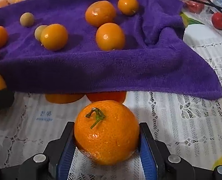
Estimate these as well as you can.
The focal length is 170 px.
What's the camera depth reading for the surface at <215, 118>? About 0.126 m.
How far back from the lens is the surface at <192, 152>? About 0.112 m.
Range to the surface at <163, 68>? About 0.135 m.
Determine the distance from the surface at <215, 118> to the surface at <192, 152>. About 0.040 m.
